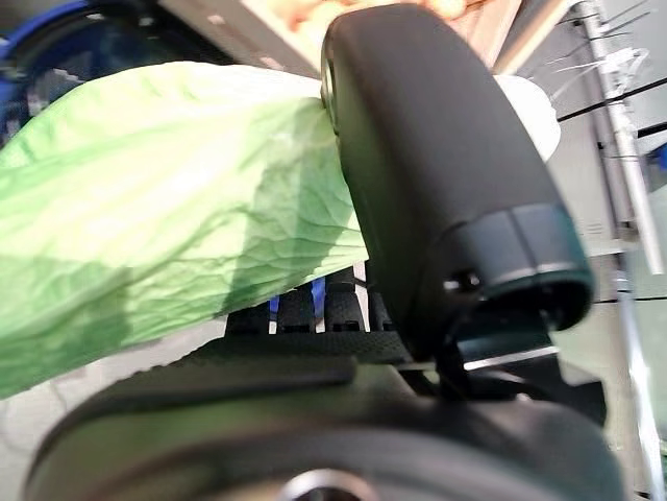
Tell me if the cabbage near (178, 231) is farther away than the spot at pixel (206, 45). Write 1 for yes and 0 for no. 0
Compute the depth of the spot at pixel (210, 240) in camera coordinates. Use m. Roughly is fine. 0.10 metres.
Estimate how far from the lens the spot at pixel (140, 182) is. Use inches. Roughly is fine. 4 inches.
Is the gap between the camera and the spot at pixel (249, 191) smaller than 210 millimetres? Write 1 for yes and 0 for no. 1
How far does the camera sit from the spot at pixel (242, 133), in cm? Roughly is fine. 12 centimetres.
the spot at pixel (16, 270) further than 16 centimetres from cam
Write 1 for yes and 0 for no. 0
